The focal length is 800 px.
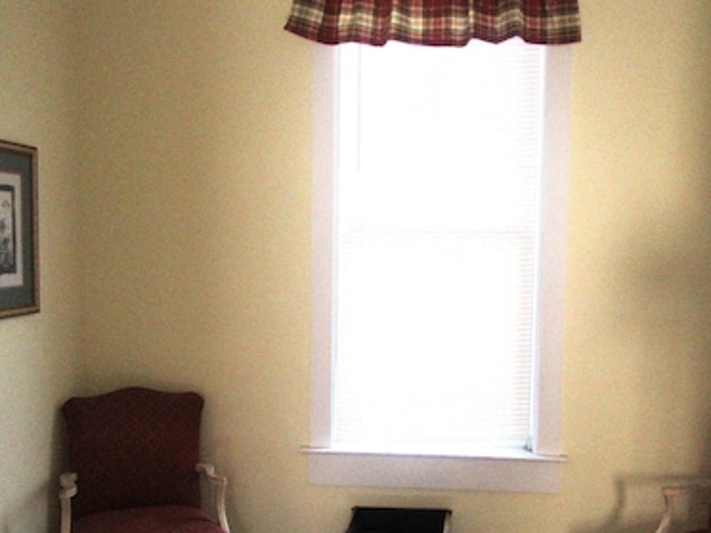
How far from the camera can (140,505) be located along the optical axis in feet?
10.3

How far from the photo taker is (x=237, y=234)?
3.34 meters

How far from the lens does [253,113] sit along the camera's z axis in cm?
333

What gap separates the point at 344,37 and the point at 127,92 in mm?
921

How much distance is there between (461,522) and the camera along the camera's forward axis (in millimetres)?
3241

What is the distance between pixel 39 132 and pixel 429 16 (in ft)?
5.04

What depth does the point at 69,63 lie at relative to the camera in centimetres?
335

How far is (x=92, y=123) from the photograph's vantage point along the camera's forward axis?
11.2ft

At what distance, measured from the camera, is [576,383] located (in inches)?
125

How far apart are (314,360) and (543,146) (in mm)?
1264

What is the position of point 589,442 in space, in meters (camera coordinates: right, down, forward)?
(0.95, 0.71, 3.18)

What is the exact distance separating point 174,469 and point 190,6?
184 cm

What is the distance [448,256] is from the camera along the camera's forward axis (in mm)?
3293

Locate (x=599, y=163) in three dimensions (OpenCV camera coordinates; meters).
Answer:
(0.96, -0.41, 3.16)

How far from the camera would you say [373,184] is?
3.34 meters

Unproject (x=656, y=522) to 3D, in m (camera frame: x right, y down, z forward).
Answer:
(1.23, 1.04, 3.15)

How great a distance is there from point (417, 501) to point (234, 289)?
1160 millimetres

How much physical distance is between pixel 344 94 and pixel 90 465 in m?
1.77
